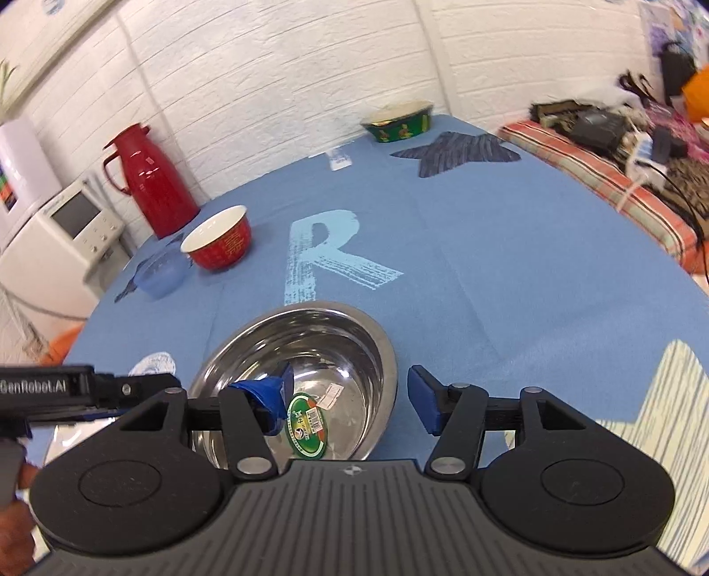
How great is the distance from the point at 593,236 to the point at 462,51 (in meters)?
0.671

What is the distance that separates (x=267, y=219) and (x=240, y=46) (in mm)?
485

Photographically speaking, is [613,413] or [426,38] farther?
[426,38]

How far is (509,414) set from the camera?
0.082 m

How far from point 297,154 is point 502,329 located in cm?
72.1

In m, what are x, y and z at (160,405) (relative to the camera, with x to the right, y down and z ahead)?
(-0.053, 0.032, 0.075)

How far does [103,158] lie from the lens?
692 millimetres

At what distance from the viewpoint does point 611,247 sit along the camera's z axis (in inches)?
9.06

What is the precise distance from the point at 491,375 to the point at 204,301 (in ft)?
1.146

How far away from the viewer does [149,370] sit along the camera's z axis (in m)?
0.328

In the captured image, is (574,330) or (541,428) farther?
(574,330)

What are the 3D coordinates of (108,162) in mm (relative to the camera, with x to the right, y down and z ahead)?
(-674, -346, 672)

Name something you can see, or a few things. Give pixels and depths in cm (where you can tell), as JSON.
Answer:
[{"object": "red flask", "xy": [151, 177], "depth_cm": 66.5}, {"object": "steel bowl", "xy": [306, 355], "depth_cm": 21.6}, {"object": "glossy paper sticker", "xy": [306, 426]}]

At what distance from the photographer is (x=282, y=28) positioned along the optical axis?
0.583 m

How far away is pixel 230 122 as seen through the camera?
0.711m

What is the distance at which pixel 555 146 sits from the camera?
0.577 metres

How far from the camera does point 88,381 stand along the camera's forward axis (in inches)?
4.16

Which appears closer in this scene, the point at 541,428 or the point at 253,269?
the point at 541,428
